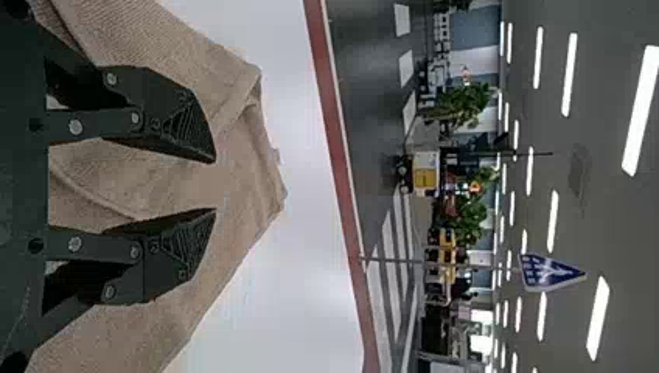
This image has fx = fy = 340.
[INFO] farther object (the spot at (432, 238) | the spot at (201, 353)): the spot at (432, 238)
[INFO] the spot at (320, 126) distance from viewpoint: 0.6 m
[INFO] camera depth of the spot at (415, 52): 8.3 m
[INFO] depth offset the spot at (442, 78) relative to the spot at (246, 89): 8.5 m
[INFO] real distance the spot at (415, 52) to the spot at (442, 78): 1.1 m
